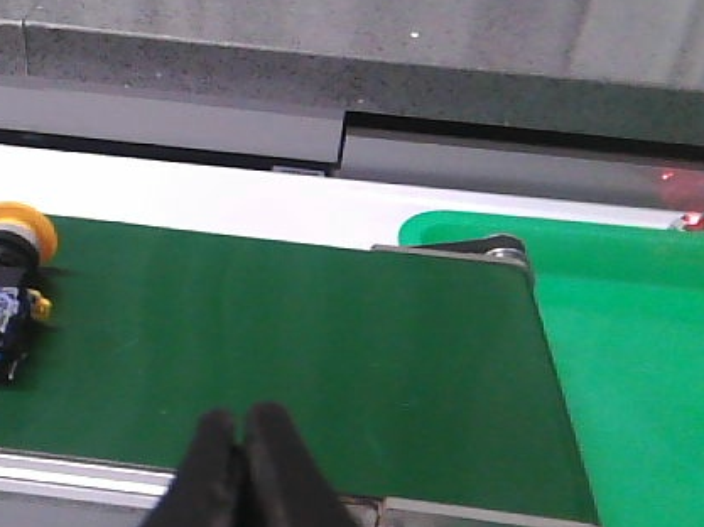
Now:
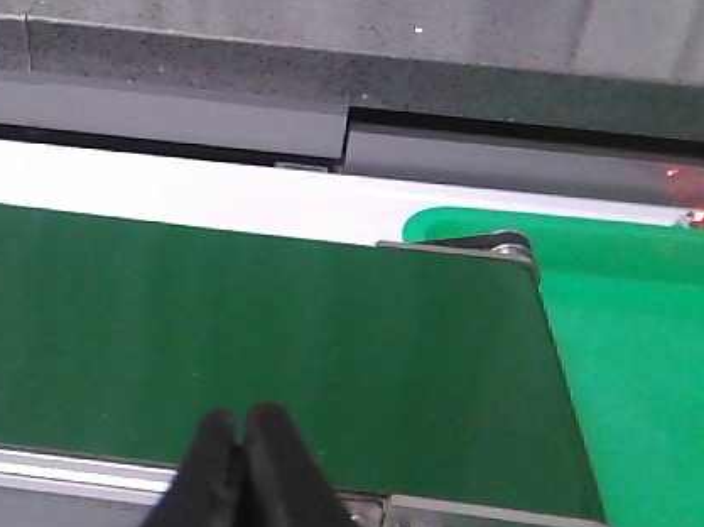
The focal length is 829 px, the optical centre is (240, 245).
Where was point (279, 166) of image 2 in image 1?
[276, 170]
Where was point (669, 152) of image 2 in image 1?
[664, 156]
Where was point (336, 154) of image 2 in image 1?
[333, 158]
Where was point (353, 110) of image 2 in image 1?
[349, 115]
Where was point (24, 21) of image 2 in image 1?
[21, 26]
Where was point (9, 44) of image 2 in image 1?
[6, 49]
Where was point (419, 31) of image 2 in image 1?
[415, 35]
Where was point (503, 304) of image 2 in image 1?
[498, 308]
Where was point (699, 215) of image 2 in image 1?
[694, 218]
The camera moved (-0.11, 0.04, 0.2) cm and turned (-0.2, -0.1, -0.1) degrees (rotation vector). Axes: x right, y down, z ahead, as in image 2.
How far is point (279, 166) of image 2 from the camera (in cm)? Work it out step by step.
Same point in image 1: (276, 170)
Lens distortion: small
Without the rotation = (276, 170) rotated by (0.2, 0.1, 0.1) degrees = (278, 167)
Parallax in x = 278 - 279 = -1 px, too small to triangulate
Estimated depth ≈ 60.9 cm
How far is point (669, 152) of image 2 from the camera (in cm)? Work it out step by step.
Same point in image 1: (664, 156)
Lens distortion: small
Without the rotation = (664, 156) rotated by (0.2, 0.1, 0.1) degrees = (666, 154)
Parallax in x = 666 - 669 = -3 px, too small to triangulate
Estimated depth ≈ 57.2 cm
